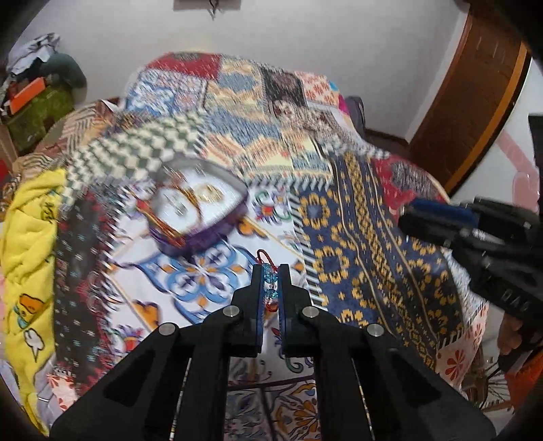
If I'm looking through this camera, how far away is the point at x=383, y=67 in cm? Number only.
117.6
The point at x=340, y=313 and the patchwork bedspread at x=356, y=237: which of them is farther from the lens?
patchwork bedspread at x=356, y=237
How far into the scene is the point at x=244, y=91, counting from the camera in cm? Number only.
52.3
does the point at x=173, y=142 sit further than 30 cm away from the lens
no
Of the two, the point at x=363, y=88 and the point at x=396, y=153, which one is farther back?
point at x=396, y=153
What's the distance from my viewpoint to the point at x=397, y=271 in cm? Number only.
21.6
